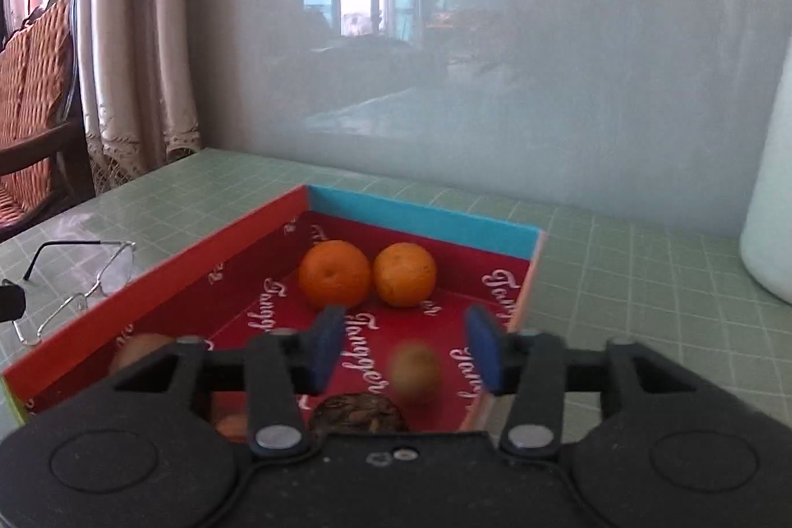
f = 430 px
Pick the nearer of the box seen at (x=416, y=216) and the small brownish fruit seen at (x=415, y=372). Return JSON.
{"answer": "small brownish fruit"}
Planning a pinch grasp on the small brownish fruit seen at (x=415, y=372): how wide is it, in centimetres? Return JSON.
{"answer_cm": 2.7}
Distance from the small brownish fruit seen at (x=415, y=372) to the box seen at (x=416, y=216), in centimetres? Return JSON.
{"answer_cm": 11.0}
